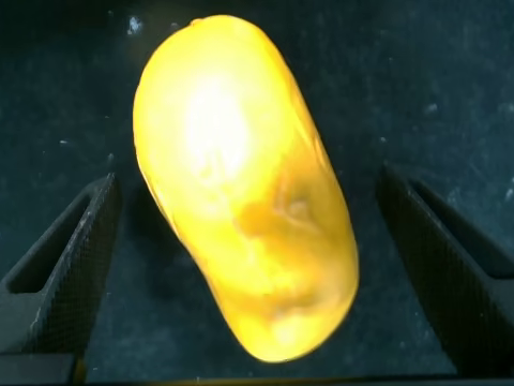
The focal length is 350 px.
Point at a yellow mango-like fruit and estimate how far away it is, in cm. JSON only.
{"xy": [240, 177], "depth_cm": 8.4}
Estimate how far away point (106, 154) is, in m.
0.135
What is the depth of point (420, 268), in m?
0.095
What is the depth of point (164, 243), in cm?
14.4
